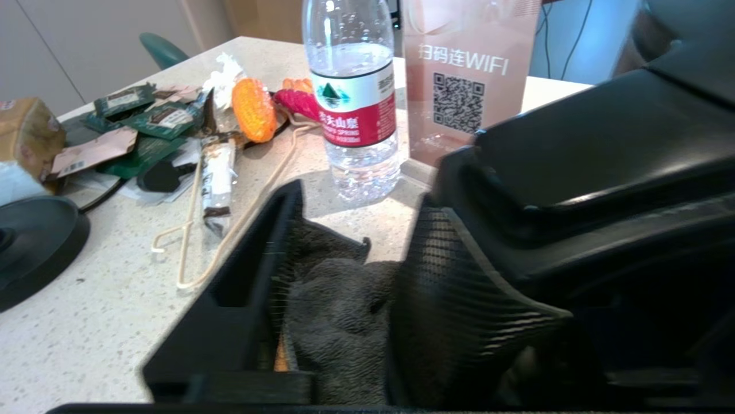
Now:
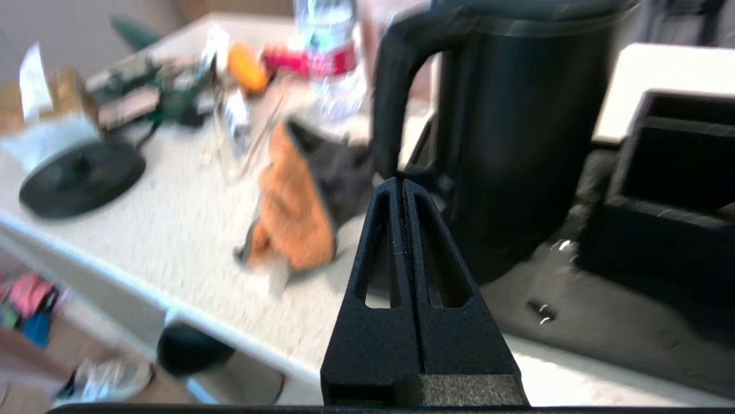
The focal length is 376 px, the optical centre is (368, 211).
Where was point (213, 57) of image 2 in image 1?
[209, 97]
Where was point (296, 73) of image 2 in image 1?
[314, 123]
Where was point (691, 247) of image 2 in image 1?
out of view
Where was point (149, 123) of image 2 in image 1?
[115, 177]
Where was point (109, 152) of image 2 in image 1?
[40, 222]
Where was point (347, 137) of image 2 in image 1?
[367, 236]
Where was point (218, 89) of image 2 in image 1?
[206, 140]
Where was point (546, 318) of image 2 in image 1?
out of view
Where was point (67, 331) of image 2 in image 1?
hidden
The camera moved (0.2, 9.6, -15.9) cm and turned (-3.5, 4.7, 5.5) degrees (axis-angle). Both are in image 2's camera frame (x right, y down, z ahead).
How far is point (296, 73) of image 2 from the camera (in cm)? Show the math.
In image 1: (314, 123)
Lens distortion: small
Corrected for the turn = (314, 123) rotated by (3.5, -4.7, -5.5) degrees = (271, 104)
Disparity in y = 104 − 73 = 31 px
Pixels from centre = 104 − 211 = -107 px
Depth = (focal length × move down − pixels from centre × move ahead) ÷ disparity = (376 × 9.6 − (-107) × (-15.9)) ÷ 31 = (3609.6 − 1701.3) ÷ 31 = 1908.3 ÷ 31 = 61.6 cm
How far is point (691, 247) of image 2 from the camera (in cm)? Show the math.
In image 1: out of view, so can't triangulate
Estimated depth ≈ 25.5 cm
